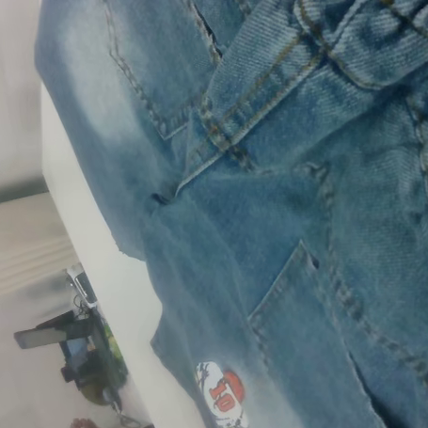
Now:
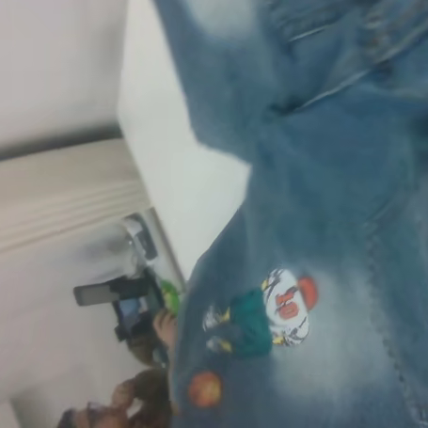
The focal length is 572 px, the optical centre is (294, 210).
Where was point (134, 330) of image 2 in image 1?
[81, 370]
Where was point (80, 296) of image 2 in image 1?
[22, 341]
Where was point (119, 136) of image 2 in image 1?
[47, 191]
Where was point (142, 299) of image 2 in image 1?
[89, 337]
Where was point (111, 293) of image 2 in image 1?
[57, 332]
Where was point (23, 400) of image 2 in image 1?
out of view
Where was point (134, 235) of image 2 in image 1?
[74, 277]
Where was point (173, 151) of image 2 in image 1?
[93, 224]
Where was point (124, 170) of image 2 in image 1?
[52, 227]
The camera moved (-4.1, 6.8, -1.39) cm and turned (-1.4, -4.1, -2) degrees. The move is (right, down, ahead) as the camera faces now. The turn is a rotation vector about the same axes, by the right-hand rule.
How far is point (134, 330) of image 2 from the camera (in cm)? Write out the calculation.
Same point in image 1: (81, 370)
Lens distortion: small
Corrected for the turn = (81, 370) rotated by (1.4, 4.1, 2) degrees = (123, 345)
Shift in y = 345 - 330 = 15 px
Pixels from centre = 345 - 210 = 135 px
Depth = (focal length * move down - pixels from centre * move ahead) / shift = (572 * 6.8 - 135 * (-1.39)) / 15 = (3889.6 - (-187.65)) / 15 = 4077.25 / 15 = 271.8 cm
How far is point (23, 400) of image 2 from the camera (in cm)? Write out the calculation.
Same point in image 1: out of view, so can't triangulate
Depth ≈ 314.4 cm
